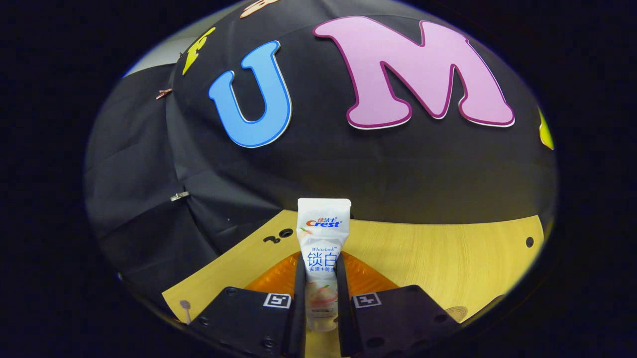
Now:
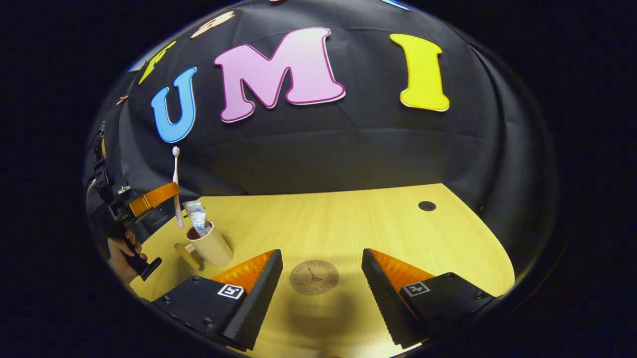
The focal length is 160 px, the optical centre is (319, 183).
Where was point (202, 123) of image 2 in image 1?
[305, 124]
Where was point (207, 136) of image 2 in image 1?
[316, 145]
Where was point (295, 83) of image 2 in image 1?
[468, 91]
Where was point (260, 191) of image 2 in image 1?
[379, 220]
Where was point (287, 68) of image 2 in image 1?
[454, 67]
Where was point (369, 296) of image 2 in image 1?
out of view
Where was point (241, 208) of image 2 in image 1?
[353, 241]
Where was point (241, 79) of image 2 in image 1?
[381, 62]
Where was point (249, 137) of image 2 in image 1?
[393, 156]
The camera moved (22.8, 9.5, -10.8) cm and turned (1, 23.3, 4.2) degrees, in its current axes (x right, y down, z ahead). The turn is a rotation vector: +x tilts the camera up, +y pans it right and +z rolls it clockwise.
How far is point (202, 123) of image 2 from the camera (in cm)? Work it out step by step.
In image 1: (305, 124)
Lens distortion: too large to triangulate
Depth: about 39.7 cm
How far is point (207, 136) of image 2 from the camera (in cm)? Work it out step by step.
In image 1: (316, 145)
Lens distortion: too large to triangulate
Depth: about 43.1 cm
